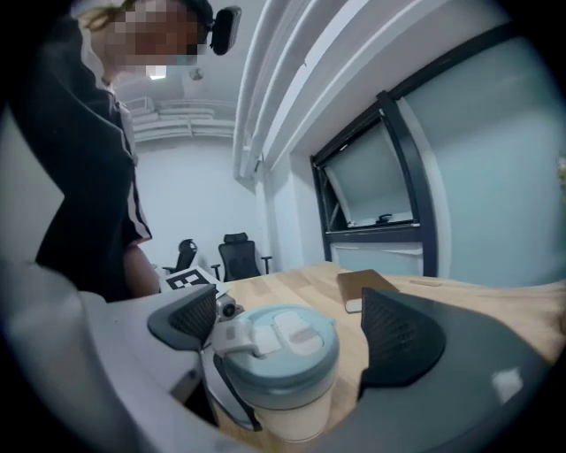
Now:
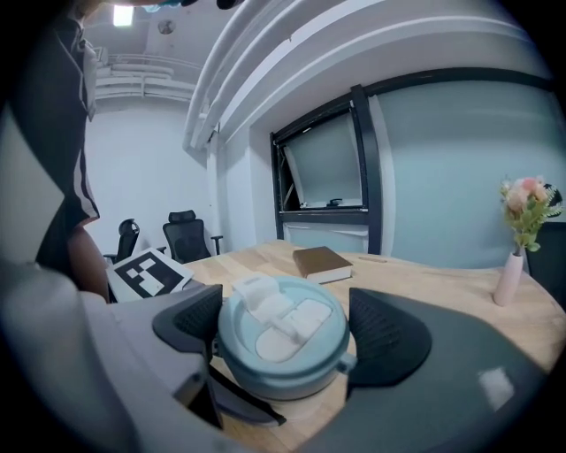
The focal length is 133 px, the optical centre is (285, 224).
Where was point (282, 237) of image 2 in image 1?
[330, 259]
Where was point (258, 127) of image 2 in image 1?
[298, 152]
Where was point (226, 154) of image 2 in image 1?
[272, 180]
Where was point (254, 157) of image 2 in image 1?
[297, 181]
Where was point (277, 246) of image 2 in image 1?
[323, 268]
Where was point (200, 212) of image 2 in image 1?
[252, 234]
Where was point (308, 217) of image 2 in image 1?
[356, 236]
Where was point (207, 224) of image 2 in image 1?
[258, 245]
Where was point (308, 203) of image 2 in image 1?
[356, 222]
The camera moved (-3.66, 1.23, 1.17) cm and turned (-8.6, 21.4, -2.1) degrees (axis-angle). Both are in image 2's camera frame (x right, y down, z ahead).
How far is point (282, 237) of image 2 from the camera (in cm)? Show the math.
Match in image 1: (330, 259)
Lens distortion: small
With the camera's turn undone = (330, 259) rotated by (8.6, -21.4, 2.1) degrees = (277, 238)
Disparity in x = 277 - 282 = -5 px, too small to triangulate
Depth by eye ≈ 144.4 cm
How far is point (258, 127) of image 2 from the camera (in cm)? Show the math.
Match in image 1: (298, 152)
Lens distortion: too large to triangulate
Depth by eye ≈ 113.7 cm
